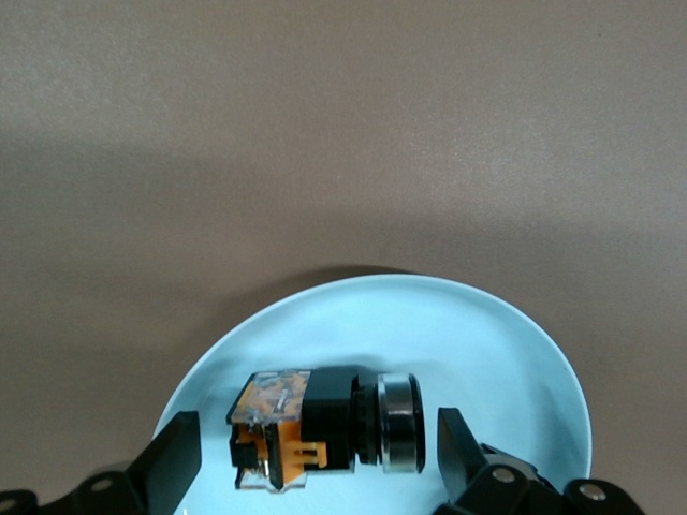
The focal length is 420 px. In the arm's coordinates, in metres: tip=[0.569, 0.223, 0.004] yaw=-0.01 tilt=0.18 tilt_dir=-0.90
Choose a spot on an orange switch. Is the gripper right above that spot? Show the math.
Orange switch: pixel (323, 430)
Going straight down, the gripper lands at: (320, 419)
Gap right in the picture ≈ 0.000 m
Gap up in the picture ≈ 0.012 m (as if seen from straight overhead; perspective puts the point's pixel below the landing spot)
Picture right, in the arm's axes = (cos(yaw), sin(yaw)) = (cos(-0.01), sin(-0.01)) = (1.000, -0.010)
Picture up, in the arm's axes = (-sin(yaw), cos(yaw)) = (0.010, 1.000)
Move = gap right × picture right + gap up × picture up = 0.000 × (1.000, -0.010) + 0.012 × (0.010, 1.000) = (0.000, 0.012) m
Target = tip + move = (0.569, 0.223) + (0.000, 0.012) = (0.569, 0.235) m
Length of the move = √(0.000² + 0.012²) = 0.012 m
Lined up (within 0.02 m)? 0.012 < 0.02, so yes
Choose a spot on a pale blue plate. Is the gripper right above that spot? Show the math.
Pale blue plate: pixel (483, 343)
Going straight down, the gripper lands at: (320, 419)
Gap right in the picture ≈ 0.071 m
Gap up in the picture ≈ 0.023 m
Picture right, in the arm's axes = (cos(yaw), sin(yaw)) = (cos(-0.01), sin(-0.01)) = (1.000, -0.010)
Picture up, in the arm's axes = (-sin(yaw), cos(yaw)) = (0.010, 1.000)
Move = gap right × picture right + gap up × picture up = 0.071 × (1.000, -0.010) + 0.023 × (0.010, 1.000) = (0.071, 0.022) m
Target = tip + move = (0.569, 0.223) + (0.071, 0.022) = (0.640, 0.245) m
Length of the move = √(0.071² + 0.022²) = 0.074 m
Lined up (within 0.02 m)? 0.074 ≥ 0.02, so no
